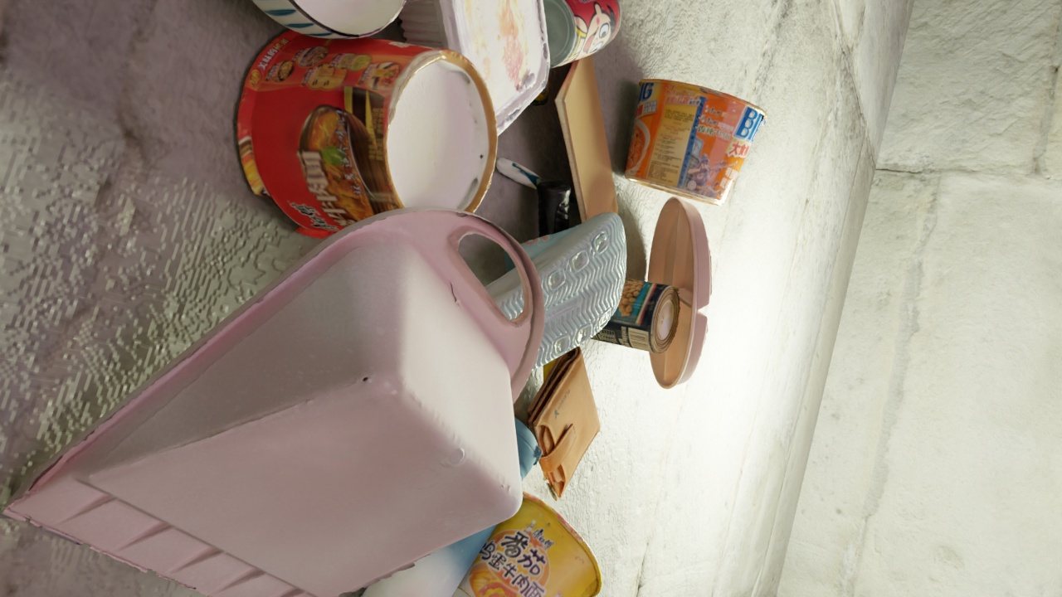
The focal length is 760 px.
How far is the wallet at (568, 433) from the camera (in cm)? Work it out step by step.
Opposite edges: (579, 348), (557, 499)
Physical size: about 15.5 cm
Apparent size = sqrt((579 - 557)^2 + (499 - 348)^2) = 153 px
Depth = focal length * physical size / apparent size = 760 * 15.5 / 153 = 77.0 cm
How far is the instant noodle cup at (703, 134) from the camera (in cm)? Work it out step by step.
Opposite edges: (639, 84), (765, 121)
Physical size: about 15.2 cm
Apparent size = sqrt((765 - 639)^2 + (121 - 84)^2) = 131 px
Depth = focal length * physical size / apparent size = 760 * 15.2 / 131 = 88.2 cm
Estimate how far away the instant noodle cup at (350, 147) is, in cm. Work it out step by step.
Opposite edges: (236, 135), (498, 135)
Physical size: about 16.5 cm
Apparent size = 498 - 236 = 262 px
Depth = focal length * physical size / apparent size = 760 * 16.5 / 262 = 47.9 cm
